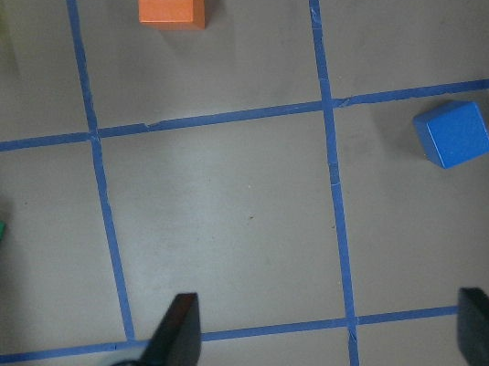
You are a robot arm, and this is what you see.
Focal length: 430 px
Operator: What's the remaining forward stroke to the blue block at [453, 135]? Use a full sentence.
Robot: The fingertips would come level with the blue block at [453, 135] after a forward move of 23.5 cm.
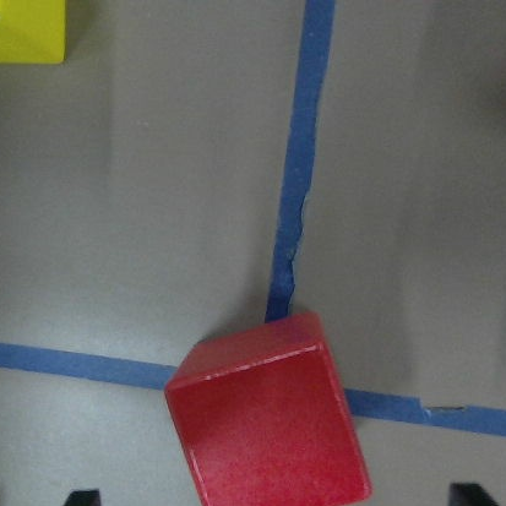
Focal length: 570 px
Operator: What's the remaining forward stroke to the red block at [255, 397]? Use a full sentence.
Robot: The fingertips would come level with the red block at [255, 397] after a forward move of 0.6 cm.
